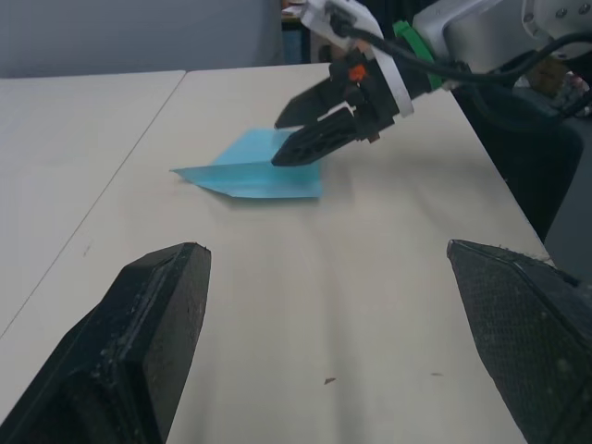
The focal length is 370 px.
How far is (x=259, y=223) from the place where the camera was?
11.78 inches

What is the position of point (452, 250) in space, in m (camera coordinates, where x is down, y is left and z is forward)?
(0.008, -0.043, 0.100)

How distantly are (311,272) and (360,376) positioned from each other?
80 millimetres

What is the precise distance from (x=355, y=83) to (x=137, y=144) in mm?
271

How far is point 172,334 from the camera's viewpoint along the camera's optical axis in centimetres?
6.7

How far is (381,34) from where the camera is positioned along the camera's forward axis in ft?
0.798

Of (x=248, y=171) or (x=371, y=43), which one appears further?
(x=248, y=171)

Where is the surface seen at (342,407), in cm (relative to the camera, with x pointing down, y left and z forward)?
(9.9, -2.5, 19.3)

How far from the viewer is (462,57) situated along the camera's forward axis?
25.4cm

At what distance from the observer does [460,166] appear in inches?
13.57

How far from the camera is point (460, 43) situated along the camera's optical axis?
25.0 cm

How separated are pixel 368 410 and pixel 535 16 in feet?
0.855

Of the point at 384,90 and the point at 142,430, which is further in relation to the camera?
the point at 384,90

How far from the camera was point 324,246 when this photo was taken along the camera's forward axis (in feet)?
0.910

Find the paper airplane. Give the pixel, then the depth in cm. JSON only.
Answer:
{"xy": [260, 171], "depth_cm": 32.5}

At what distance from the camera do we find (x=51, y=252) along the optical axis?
0.291m

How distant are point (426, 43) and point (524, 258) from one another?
23.0 cm

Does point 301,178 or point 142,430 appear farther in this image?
point 301,178
